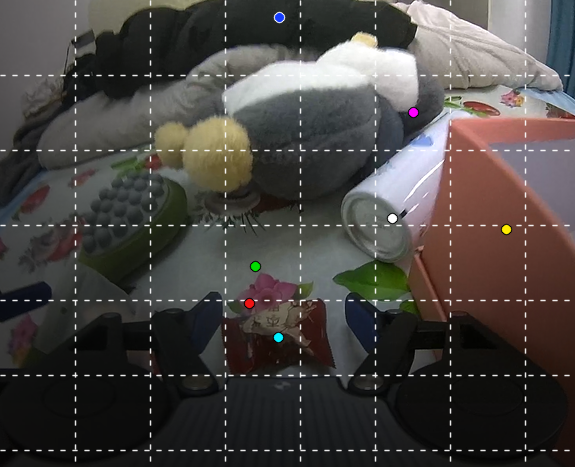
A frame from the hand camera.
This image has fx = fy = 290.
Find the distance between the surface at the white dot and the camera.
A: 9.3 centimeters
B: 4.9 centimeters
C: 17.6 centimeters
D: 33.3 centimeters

C

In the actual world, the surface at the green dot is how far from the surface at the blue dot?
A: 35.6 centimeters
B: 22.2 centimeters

A

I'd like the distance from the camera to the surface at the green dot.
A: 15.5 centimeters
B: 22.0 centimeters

B

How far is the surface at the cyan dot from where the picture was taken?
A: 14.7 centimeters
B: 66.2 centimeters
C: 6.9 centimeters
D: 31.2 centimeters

A

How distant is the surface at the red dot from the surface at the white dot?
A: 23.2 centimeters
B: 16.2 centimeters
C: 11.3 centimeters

C

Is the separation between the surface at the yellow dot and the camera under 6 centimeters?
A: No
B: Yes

A

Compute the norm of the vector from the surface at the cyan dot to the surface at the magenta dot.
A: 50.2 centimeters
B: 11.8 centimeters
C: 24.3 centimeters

C

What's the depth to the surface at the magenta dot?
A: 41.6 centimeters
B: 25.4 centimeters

B

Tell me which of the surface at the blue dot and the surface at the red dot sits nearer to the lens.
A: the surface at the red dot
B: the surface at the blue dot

A

